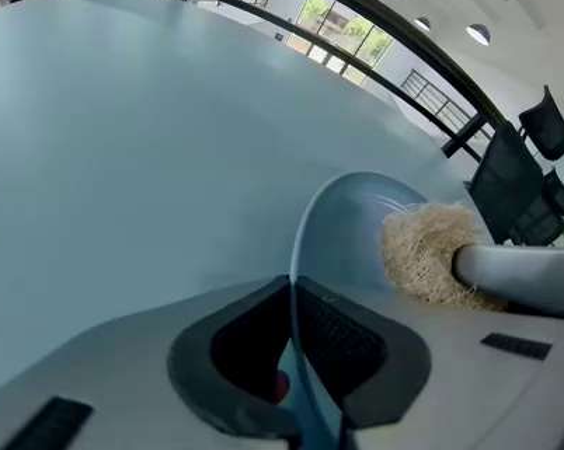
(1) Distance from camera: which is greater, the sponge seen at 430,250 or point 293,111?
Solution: point 293,111
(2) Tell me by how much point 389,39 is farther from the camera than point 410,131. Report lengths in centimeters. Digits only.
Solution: 339.6
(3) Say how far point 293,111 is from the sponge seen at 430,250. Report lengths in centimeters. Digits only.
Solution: 23.2
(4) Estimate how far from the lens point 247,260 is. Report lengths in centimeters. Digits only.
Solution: 13.3
